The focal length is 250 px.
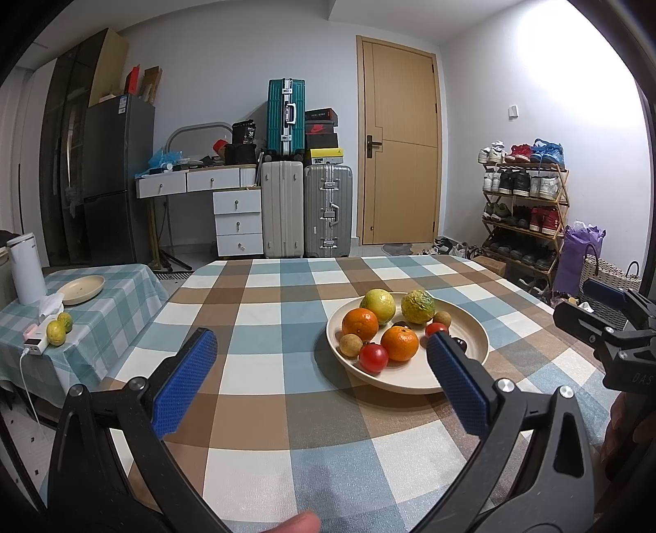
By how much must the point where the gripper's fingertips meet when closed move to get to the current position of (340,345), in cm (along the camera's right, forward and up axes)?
(2.1, 13.5, -6.3)

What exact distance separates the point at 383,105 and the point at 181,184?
203.1 cm

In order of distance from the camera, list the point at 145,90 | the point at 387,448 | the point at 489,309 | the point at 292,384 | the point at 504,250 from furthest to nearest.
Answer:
the point at 145,90 > the point at 504,250 > the point at 489,309 > the point at 292,384 > the point at 387,448

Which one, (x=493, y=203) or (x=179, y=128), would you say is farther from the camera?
(x=179, y=128)

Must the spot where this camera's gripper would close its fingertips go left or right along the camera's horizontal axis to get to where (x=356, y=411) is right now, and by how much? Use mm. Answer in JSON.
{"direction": "right", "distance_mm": 32}

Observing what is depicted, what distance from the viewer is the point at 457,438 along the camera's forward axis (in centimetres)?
14.8

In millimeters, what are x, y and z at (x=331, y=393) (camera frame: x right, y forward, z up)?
(10, 218, -132)

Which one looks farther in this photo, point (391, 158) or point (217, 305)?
point (391, 158)

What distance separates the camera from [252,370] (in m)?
0.245

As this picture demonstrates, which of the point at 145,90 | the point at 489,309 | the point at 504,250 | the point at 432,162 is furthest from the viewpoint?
the point at 432,162

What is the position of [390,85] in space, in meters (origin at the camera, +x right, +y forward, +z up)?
(0.728, 2.131, 1.799)

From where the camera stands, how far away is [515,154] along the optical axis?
4.208 feet

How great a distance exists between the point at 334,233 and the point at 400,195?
3.540 feet

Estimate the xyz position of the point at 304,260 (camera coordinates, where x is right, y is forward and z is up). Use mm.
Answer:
(-40, 607, -10)

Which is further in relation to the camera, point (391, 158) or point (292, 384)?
point (391, 158)

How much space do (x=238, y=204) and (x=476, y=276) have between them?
5.260 ft

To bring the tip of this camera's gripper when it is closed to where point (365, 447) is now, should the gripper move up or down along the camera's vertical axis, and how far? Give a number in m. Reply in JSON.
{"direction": "down", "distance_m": 0.116}

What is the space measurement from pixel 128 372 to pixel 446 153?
3106 mm

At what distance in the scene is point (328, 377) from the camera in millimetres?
240

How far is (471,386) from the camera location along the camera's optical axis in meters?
0.060

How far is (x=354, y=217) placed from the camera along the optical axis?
2.487 m

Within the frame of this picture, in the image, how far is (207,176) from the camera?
1618mm

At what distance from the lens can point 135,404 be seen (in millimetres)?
47

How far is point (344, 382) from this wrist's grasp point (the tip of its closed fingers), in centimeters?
13.9

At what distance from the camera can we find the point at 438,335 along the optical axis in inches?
3.62

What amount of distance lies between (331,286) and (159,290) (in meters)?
0.773

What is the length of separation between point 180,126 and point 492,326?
2.586m
